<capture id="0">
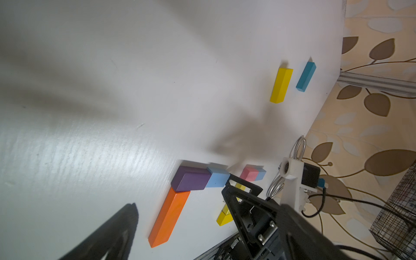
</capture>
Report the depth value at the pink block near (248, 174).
13.4 inches
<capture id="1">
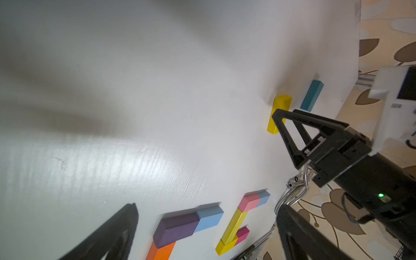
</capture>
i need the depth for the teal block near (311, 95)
11.9 inches
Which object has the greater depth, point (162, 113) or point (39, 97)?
point (162, 113)
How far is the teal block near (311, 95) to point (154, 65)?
12.7 inches
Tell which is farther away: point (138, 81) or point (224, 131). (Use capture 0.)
point (224, 131)
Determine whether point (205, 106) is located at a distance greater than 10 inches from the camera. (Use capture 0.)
no
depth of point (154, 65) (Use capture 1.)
4.4 inches
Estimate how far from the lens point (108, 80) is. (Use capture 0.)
4.3 inches
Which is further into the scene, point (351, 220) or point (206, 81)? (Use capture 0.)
point (351, 220)
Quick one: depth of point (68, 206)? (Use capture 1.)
4.5 inches
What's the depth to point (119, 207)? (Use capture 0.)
6.3 inches
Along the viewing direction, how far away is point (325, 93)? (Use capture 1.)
15.0 inches
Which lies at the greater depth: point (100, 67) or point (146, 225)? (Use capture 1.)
point (146, 225)
